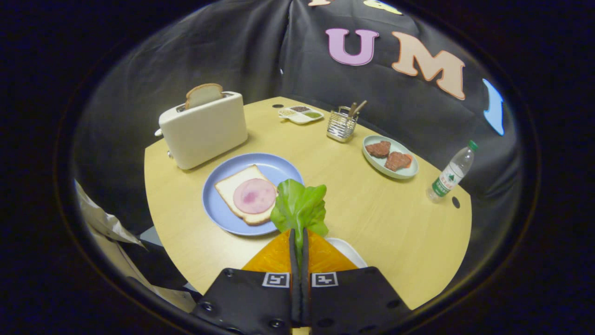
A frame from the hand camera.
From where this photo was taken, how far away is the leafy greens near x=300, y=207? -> 5.8 in.
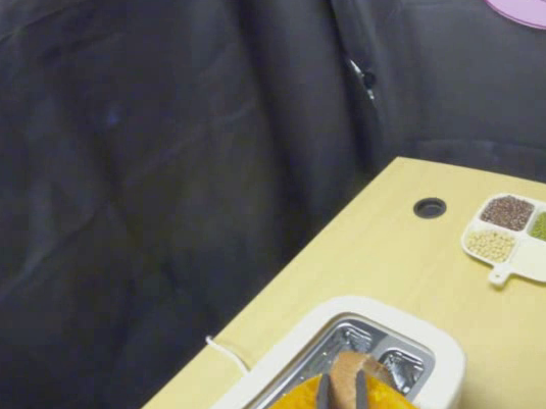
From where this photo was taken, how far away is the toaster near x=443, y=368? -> 5.5 in.
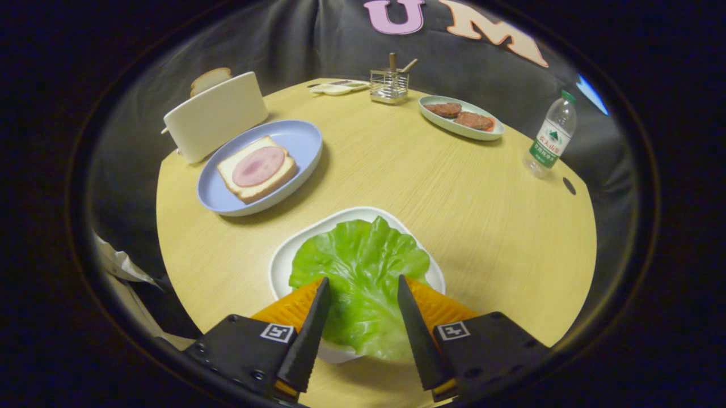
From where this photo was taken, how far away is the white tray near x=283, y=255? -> 6.9 in.
